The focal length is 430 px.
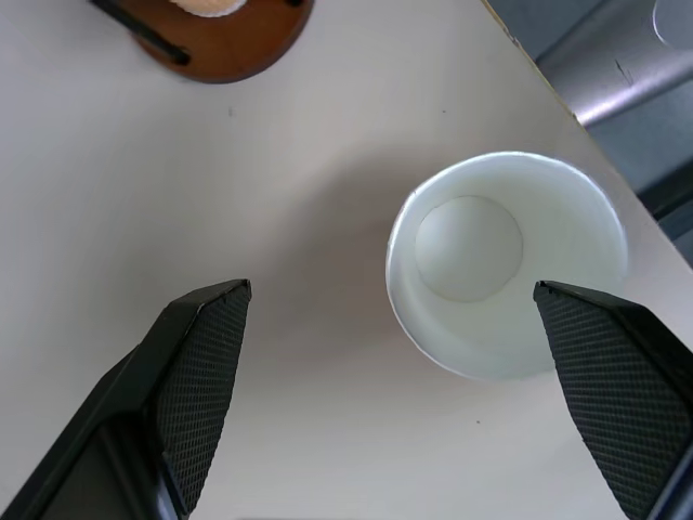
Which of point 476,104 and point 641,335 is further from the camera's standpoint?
point 476,104

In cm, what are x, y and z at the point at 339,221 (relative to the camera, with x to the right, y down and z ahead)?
(-0.4, -2.1, 22.5)

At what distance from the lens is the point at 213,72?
8.35 inches

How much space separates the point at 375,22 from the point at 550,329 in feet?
0.578

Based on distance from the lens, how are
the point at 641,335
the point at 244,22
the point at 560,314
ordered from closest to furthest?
the point at 641,335
the point at 560,314
the point at 244,22

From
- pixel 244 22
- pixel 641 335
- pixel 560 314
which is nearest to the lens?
pixel 641 335

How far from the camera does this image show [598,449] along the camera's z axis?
0.080 meters

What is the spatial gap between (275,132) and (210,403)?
0.172 metres

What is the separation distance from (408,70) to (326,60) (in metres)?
0.042

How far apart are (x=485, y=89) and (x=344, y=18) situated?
0.257 feet

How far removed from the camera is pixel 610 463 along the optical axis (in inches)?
2.99

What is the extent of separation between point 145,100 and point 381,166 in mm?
131

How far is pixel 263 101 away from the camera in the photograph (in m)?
0.220

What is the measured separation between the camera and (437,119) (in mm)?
215

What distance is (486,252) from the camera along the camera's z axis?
21.0 cm

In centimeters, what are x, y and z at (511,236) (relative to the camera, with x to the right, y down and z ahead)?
(8.0, -1.2, 20.7)

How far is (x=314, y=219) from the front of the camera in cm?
22.6

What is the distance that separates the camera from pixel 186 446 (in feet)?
0.220

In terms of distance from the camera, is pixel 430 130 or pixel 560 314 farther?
pixel 430 130

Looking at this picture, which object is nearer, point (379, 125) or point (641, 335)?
point (641, 335)

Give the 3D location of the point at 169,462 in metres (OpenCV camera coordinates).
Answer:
(-0.026, 0.030, 0.062)

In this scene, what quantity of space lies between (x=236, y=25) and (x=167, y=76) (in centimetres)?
4.7

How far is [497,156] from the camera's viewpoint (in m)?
0.136
